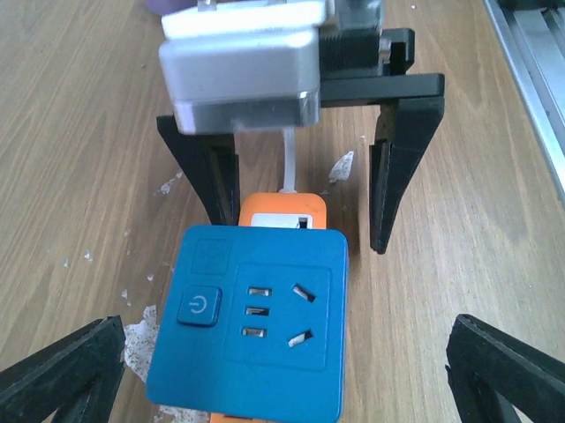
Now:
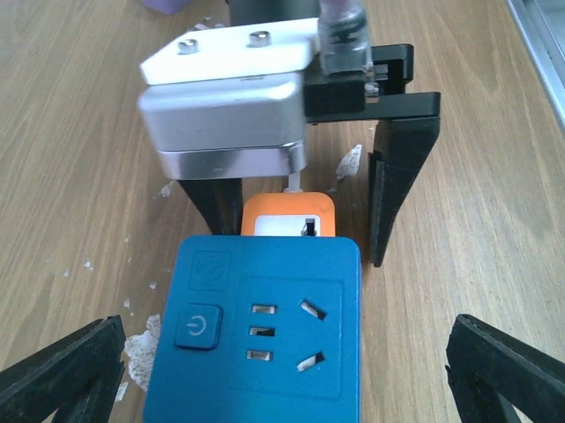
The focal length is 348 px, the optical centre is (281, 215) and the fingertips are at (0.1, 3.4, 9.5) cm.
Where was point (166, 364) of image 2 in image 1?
[169, 338]
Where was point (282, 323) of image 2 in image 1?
[275, 304]
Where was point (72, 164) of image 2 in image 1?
[75, 159]
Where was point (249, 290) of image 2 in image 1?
[246, 274]
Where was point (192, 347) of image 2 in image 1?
[193, 324]
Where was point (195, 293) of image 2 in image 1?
[197, 276]
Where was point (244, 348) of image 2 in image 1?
[240, 325]
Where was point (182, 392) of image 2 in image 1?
[183, 364]
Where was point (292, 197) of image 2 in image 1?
[287, 197]
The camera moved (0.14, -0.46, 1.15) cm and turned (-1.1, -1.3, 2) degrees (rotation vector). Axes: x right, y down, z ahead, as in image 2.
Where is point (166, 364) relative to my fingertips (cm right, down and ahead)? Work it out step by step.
In image 1: (169, 338)
Lens distortion: small
Corrected for the turn = (169, 338) rotated by (1.1, 1.3, -2) degrees = (183, 333)
Shift in y = 333 − 364 = -31 px
Pixels from centre = 333 − 215 = 118 px
Depth = (focal length × move down − pixels from centre × move ahead) ÷ shift = (348 × (-0.46) − 118 × 1.15) ÷ (-31) = (-160.08 − 135.7) ÷ (-31) = -295.78 ÷ (-31) = 9.5 cm
Right of the camera = (x − centre x) × depth ÷ focal length = (166 − 281) × 9.5 ÷ 348 = -3.1 cm
Down from the camera = (y − centre y) × depth ÷ focal length = (364 − 215) × 9.5 ÷ 348 = 4.1 cm
From the fingertips = (right, down, depth) − fingertips = (-3.1, 4.1, 9.5) − (0.1, 3.4, 9.5) = (-3.2, 0.7, 0.0) cm
Between the fingers? maybe
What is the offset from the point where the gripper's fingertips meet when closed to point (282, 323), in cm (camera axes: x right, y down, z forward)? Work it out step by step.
In image 1: (275, 304)
Lens distortion: small
Corrected for the turn = (275, 304) rotated by (1.1, 1.3, -2) degrees = (286, 297)
Shift in y = 297 − 323 = -26 px
Pixels from centre = 297 − 215 = 82 px
Depth = (focal length × move down − pixels from centre × move ahead) ÷ shift = (348 × (-0.46) − 82 × 1.15) ÷ (-26) = (-160.08 − 94.3) ÷ (-26) = -254.38 ÷ (-26) = 9.8 cm
Right of the camera = (x − centre x) × depth ÷ focal length = (282 − 281) × 9.8 ÷ 348 = 0.0 cm
Down from the camera = (y − centre y) × depth ÷ focal length = (323 − 215) × 9.8 ÷ 348 = 3.0 cm
From the fingertips = (right, down, depth) − fingertips = (0.0, 3.0, 9.8) − (0.1, 3.4, 9.5) = (-0.1, -0.4, 0.3) cm
Between the fingers? yes
